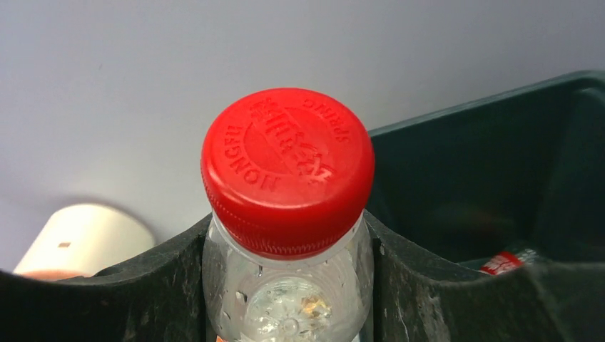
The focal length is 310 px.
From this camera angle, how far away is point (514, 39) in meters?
0.350

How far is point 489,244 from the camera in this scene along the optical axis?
483 millimetres

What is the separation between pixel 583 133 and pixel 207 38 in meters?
0.438

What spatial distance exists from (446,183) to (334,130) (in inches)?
14.71

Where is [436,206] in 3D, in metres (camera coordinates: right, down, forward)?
(0.184, 0.047, 0.431)

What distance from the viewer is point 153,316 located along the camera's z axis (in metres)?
0.069

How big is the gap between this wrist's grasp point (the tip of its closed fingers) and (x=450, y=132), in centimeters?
27.1

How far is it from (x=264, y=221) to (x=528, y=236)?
0.542 m

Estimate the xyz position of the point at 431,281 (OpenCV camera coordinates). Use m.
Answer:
(0.026, 0.022, 0.062)

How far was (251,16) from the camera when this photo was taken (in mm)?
363

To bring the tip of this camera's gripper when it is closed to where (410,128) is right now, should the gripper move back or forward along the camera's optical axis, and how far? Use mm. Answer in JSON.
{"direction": "forward", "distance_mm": 195}

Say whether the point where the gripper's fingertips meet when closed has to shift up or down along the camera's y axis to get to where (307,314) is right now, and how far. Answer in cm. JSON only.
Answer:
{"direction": "down", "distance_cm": 2.3}

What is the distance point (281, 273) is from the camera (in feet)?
0.284

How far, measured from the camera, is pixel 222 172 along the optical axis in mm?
71

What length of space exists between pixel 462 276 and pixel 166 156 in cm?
58.8

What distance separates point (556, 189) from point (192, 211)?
670mm

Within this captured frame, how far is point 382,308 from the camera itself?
99 mm

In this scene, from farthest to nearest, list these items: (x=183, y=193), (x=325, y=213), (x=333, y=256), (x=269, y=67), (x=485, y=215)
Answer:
(x=183, y=193)
(x=485, y=215)
(x=269, y=67)
(x=333, y=256)
(x=325, y=213)

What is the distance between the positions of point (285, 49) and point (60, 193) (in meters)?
0.661

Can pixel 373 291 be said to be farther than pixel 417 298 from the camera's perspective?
Yes

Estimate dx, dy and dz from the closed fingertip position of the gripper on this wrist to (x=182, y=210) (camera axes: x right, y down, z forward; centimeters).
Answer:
(-27.7, 6.9, 56.8)

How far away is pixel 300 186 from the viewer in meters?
0.069

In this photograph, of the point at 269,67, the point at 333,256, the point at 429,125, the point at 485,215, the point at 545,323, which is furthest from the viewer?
the point at 485,215

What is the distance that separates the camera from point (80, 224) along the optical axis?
2.196ft

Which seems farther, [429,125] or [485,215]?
[485,215]

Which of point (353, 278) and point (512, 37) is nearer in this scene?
point (353, 278)

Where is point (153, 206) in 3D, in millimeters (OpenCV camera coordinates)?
(-352, 78, 714)
